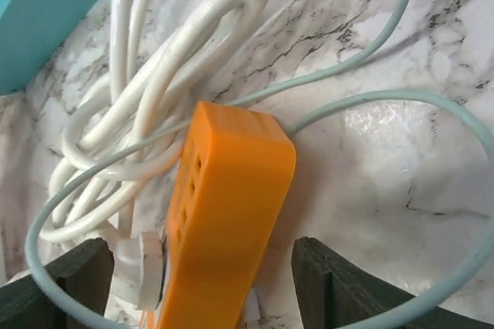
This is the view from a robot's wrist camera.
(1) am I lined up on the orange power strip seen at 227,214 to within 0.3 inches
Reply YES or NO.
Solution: NO.
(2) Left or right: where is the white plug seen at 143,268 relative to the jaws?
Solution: Left.
